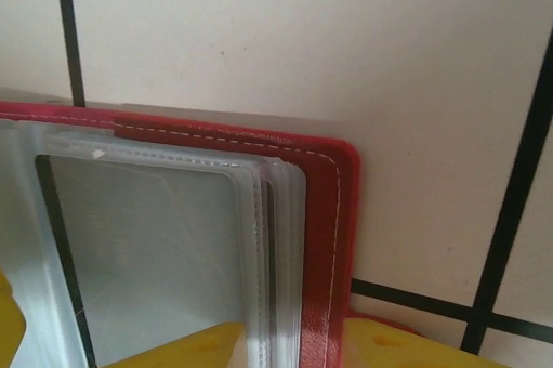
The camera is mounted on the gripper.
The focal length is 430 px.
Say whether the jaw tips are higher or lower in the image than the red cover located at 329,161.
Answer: Lower
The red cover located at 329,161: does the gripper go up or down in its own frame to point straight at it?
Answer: up
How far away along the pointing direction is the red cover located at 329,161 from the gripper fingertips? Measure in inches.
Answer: 0.5
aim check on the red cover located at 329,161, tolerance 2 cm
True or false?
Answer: False
